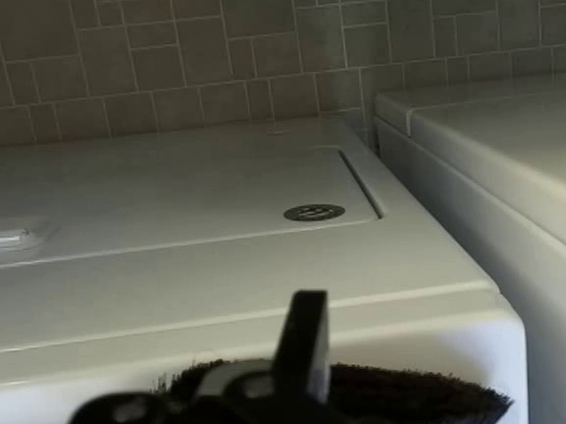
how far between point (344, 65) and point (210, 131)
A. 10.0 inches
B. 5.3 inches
A
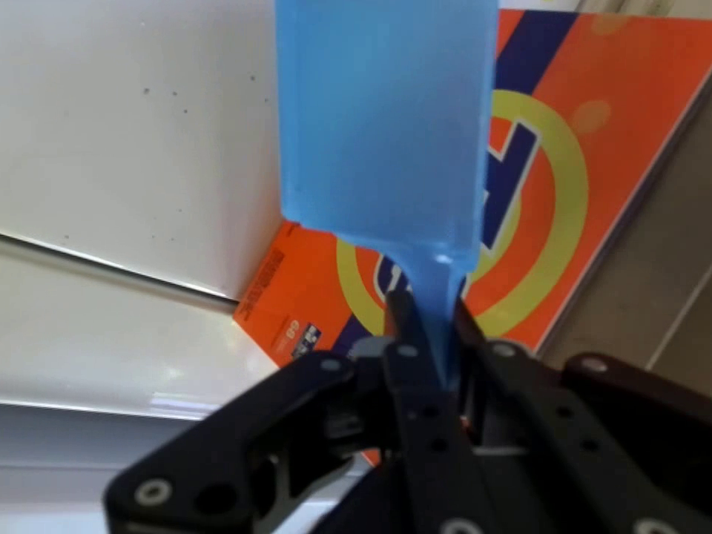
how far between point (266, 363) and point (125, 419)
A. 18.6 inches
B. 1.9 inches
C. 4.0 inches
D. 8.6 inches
C
